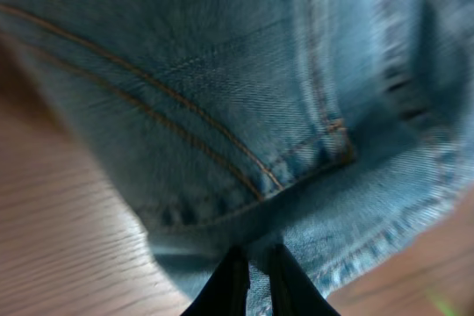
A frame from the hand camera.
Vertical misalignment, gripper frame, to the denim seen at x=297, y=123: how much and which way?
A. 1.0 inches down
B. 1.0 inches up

B.

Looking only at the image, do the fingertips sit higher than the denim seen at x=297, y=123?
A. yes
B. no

B.

